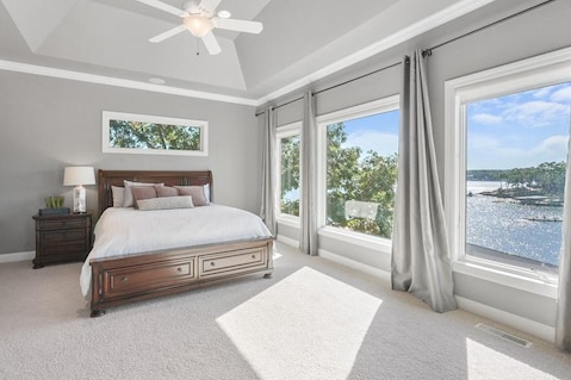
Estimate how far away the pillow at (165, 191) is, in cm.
455.9
